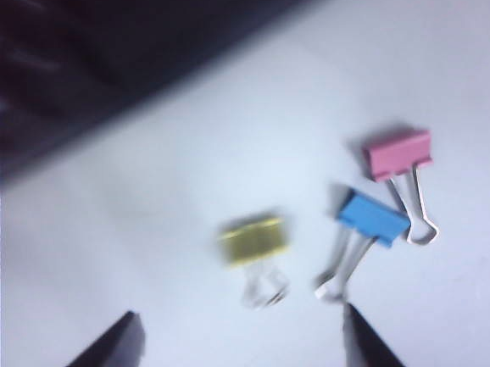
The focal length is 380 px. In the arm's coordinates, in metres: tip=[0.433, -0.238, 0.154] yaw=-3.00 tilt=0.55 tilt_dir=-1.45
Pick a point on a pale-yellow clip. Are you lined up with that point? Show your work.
Pale-yellow clip: pixel (253, 241)
Going straight down, the gripper lands at: (252, 262)
Offset right in the image ≈ 0.000 m
Offset up in the image ≈ 0.009 m
Image right, in the arm's axes = (cos(yaw), sin(yaw)) = (cos(-3.00), sin(-3.00)) = (-0.990, -0.141)
Image up, in the arm's axes = (-sin(yaw), cos(yaw)) = (0.141, -0.990)
Move = offset right * image right + offset up * image up = 0.000 * (-0.990, -0.141) + 0.009 * (0.141, -0.990) = (0.001, -0.009) m
Target = tip + move = (0.433, -0.238) + (0.001, -0.009) = (0.434, -0.247) m
Length of the move = sqrt(0.001^2 + (-0.009)^2) = 0.009 m
Lined up (within 0.02 m)? 0.009 < 0.02, so yes
